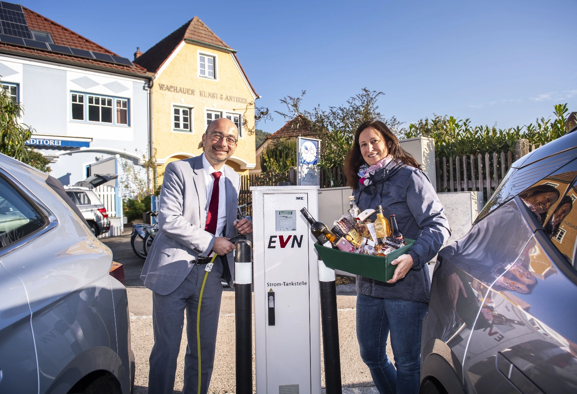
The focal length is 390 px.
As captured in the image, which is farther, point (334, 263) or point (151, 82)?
point (151, 82)

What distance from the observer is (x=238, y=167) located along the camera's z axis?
863 inches

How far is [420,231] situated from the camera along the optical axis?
240 cm

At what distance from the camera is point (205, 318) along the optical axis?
275cm

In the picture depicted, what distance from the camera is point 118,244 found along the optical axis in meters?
12.1

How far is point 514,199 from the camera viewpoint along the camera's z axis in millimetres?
1598

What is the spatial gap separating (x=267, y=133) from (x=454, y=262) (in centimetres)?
4544

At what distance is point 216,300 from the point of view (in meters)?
2.80

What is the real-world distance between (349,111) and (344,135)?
0.91m

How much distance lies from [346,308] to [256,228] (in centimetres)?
306

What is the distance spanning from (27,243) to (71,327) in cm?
38

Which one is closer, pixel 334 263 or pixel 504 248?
pixel 504 248

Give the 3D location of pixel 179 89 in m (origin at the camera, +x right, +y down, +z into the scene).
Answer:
(-5.28, -5.20, 18.72)

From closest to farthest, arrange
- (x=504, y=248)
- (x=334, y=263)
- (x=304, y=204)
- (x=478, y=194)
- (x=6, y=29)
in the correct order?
(x=504, y=248) < (x=334, y=263) < (x=304, y=204) < (x=478, y=194) < (x=6, y=29)

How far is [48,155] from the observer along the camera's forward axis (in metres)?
14.8

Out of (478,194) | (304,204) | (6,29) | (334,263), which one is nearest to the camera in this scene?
(334,263)

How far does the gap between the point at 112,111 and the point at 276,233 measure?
16739 mm

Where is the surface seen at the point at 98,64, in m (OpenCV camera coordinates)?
(-8.13, -5.66, 16.59)

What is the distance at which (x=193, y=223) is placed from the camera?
2705 mm

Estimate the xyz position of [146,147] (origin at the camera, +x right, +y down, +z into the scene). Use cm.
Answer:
(-650, -228, 1775)

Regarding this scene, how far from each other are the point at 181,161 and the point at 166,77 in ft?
56.6

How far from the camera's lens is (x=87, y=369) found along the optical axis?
57.7 inches

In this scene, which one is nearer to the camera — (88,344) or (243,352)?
(88,344)
